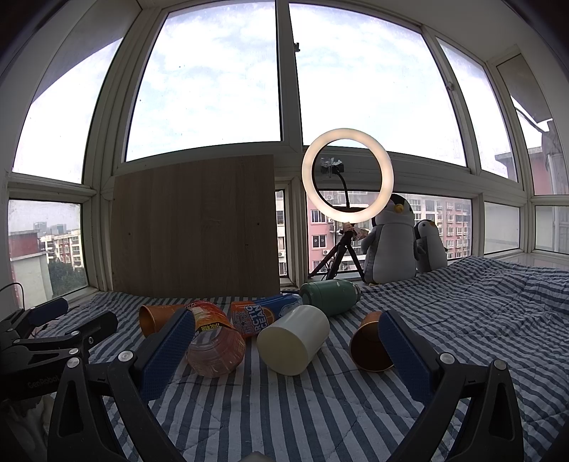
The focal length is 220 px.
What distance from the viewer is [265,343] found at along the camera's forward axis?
0.258m

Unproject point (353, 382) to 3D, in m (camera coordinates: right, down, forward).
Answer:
(0.083, 0.164, 0.218)

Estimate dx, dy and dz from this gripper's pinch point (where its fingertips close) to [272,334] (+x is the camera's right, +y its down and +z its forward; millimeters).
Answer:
(-15, 70, 122)

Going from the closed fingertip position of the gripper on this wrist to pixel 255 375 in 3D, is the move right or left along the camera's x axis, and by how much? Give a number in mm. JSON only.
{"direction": "left", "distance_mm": 38}

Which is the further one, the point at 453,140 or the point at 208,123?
the point at 453,140

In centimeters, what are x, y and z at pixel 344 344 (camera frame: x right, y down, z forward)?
(9.3, 15.2, 30.7)

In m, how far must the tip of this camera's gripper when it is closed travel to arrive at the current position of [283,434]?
0.138

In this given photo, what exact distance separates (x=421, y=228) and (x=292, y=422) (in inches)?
28.40

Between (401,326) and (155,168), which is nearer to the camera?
(401,326)

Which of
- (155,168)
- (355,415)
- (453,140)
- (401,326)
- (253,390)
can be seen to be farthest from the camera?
(453,140)

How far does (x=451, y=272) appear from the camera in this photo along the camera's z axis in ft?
1.781

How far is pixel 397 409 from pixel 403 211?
1.897 ft

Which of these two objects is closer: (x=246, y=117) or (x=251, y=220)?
(x=251, y=220)

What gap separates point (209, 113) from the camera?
61.3cm

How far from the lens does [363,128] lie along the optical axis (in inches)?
26.77

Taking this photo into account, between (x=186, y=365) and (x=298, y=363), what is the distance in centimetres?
16.0

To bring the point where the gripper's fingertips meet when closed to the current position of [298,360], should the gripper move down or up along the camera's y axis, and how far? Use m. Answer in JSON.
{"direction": "down", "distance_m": 0.099}

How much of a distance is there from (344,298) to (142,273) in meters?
0.561

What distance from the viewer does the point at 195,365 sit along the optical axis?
0.231 m

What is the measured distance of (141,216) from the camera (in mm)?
558

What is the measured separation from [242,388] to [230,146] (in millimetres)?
624

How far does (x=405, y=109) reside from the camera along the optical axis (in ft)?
2.255

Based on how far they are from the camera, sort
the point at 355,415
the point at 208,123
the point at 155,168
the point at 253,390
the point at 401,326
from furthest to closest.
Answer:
the point at 208,123
the point at 155,168
the point at 253,390
the point at 355,415
the point at 401,326

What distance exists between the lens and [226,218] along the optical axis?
57.8 centimetres

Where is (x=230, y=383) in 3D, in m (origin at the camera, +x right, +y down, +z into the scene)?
(-0.067, 0.170, 0.229)

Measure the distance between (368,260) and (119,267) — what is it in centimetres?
79.0

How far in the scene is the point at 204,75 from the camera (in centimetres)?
58.9
